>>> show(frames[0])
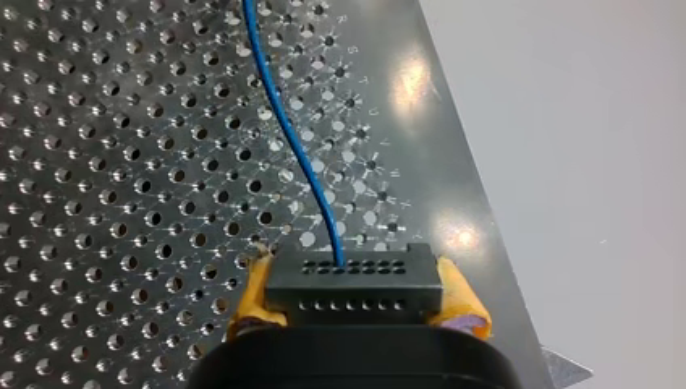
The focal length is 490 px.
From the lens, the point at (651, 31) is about 322 millimeters away.
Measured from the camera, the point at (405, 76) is 300 millimeters away.
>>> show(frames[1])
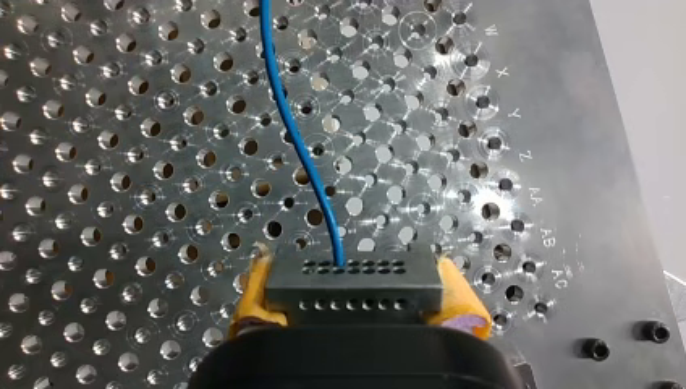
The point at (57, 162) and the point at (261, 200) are 94 millimeters apart.
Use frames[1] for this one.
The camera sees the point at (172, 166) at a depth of 225 millimeters.
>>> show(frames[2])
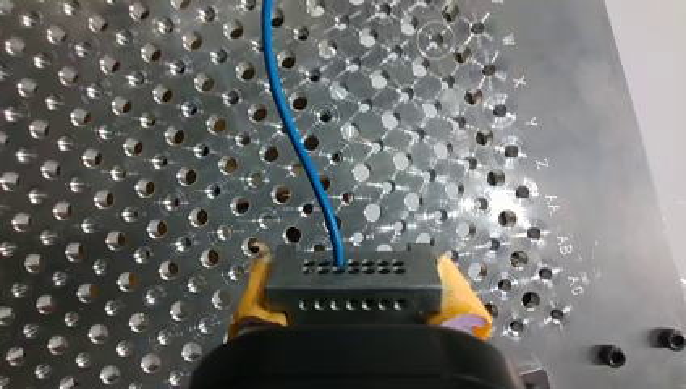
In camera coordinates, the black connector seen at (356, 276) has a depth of 112 millimeters.
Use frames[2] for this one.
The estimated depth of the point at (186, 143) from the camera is 230 millimeters.
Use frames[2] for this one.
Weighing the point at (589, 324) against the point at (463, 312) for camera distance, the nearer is the point at (463, 312).
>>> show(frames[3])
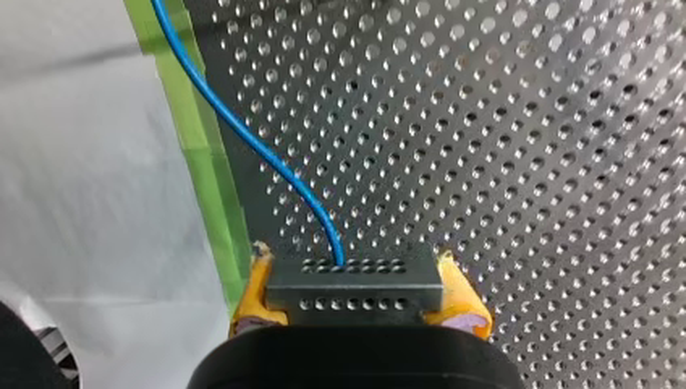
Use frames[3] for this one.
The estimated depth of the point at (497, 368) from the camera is 79 millimeters.
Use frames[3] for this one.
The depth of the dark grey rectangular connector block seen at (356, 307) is 112 millimeters.
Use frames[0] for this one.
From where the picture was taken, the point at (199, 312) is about 280 millimeters away.
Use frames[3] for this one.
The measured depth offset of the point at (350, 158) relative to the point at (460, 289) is 263 millimeters.
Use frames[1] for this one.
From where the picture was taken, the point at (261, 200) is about 226 millimeters away.
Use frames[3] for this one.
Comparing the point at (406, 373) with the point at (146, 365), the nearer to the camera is the point at (406, 373).
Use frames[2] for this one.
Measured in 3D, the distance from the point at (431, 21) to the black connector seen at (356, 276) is 162 millimeters.
